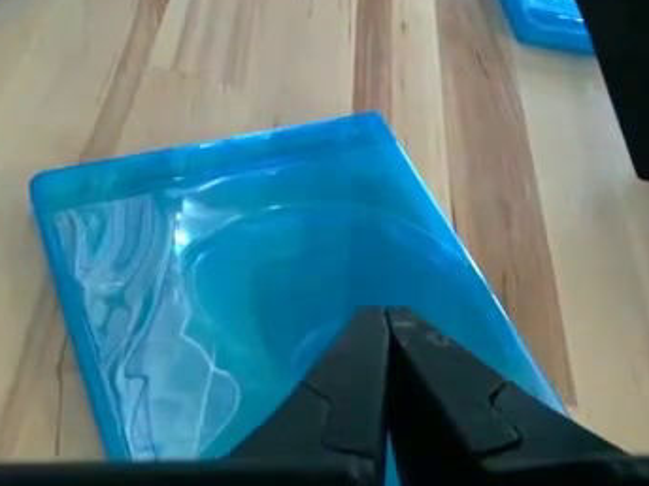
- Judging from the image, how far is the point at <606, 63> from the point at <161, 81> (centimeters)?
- 16.3 cm.
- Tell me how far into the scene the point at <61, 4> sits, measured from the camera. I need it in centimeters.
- 25.0 cm.
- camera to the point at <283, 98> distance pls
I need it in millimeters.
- 256 mm.
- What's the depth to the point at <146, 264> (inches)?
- 7.6 in.
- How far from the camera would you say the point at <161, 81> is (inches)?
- 9.5 in.
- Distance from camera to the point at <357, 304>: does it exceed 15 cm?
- Yes.
